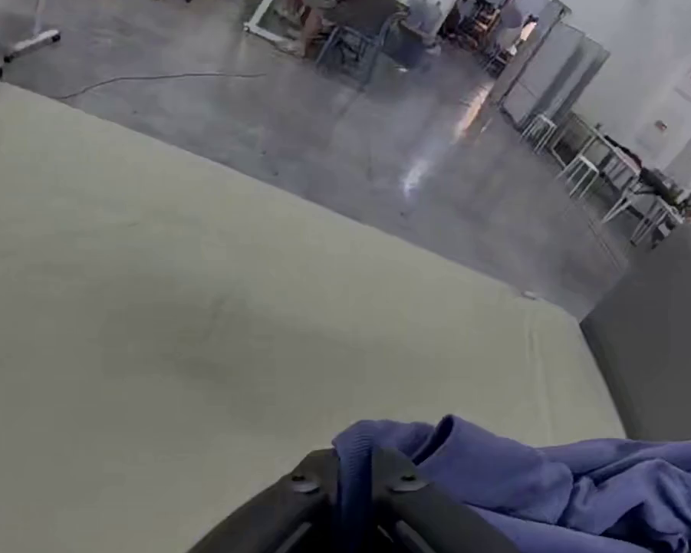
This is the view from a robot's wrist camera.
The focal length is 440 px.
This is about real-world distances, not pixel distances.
So how far is the point at column 103, row 62 from the point at column 482, row 60? Tell me briefly. roughly 6.7 meters
What's the spatial distance between the point at column 660, row 65 and the point at column 35, row 217? Tell me briefly. Straight line: 8.7 meters.
Based on this photo, what's the distance between the point at column 155, row 103 and the point at column 647, row 34? Tell me briefly. Estimated: 7.7 meters.
What is the depth value of the point at column 103, row 62? Tell me briefly. Approximately 2.1 meters.
Does the point at column 155, row 103 sit beyond the 3 meters mark from the camera? Reply YES or NO. NO
What depth does the camera see the point at column 380, row 71 at? Tell me briefly. Around 4.6 meters.
